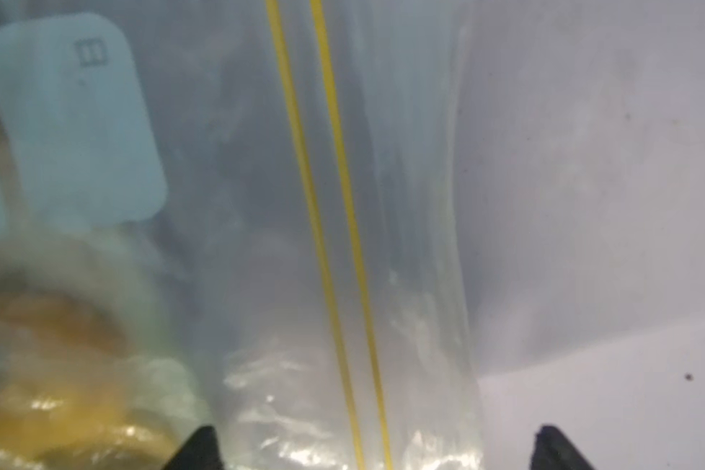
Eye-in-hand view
**Should the ziploc bag @ [58, 26] go left or right if it is to be horizontally centred in this photo?
(A) right (B) left**
A

**i'm wondering: would 0.04 metres forward leave the fingertips short of the yellow zip strip @ [326, 71]?
(A) Yes (B) No**
B

**Which direction, right or left, gets the yellow zip strip @ [326, 71] over to the ziploc bag @ [58, 26]?
(A) left (B) right**
A

